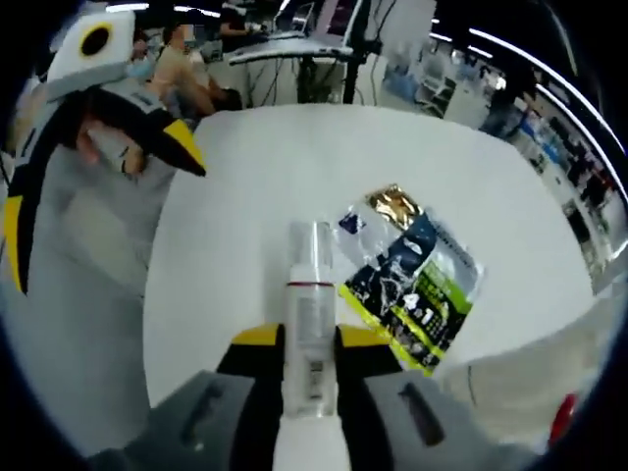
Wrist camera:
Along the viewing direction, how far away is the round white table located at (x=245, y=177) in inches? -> 9.7 inches
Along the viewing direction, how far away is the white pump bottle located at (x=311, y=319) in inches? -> 3.9 inches
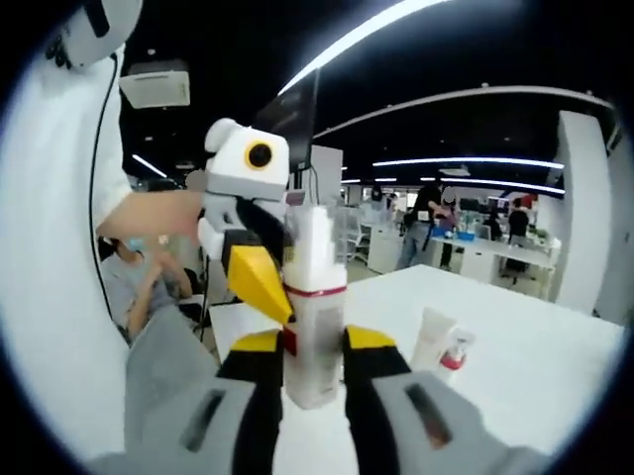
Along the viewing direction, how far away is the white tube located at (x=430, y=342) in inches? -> 10.0 inches
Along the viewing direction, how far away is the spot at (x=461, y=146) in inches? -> 131.1 inches
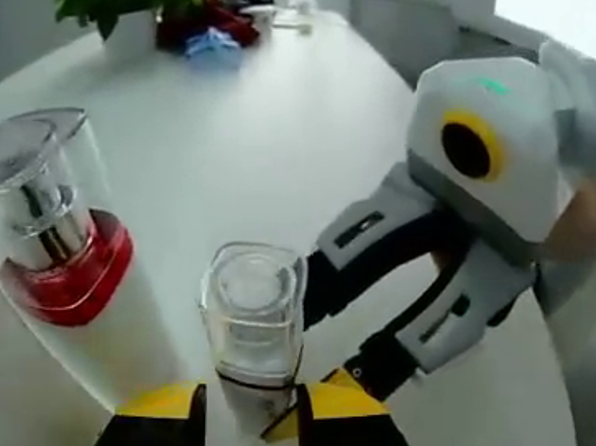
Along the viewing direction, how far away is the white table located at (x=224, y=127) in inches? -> 16.6 inches
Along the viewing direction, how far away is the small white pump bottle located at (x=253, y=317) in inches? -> 3.8 inches
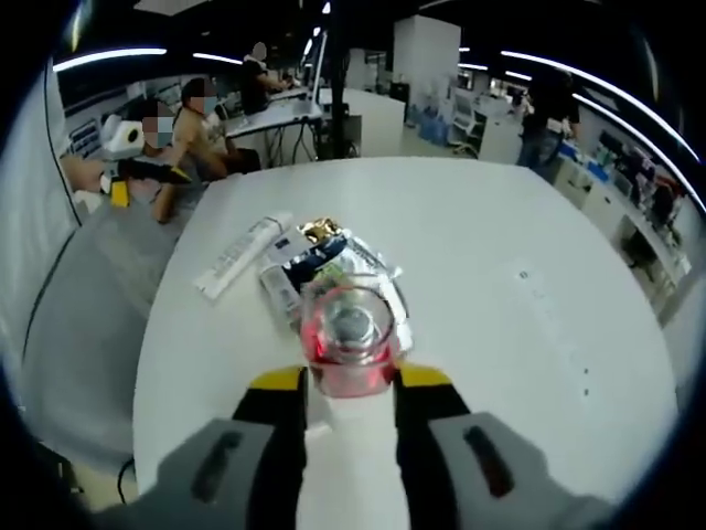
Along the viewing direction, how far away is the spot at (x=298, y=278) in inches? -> 11.7 inches
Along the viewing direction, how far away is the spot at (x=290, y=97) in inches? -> 43.2 inches
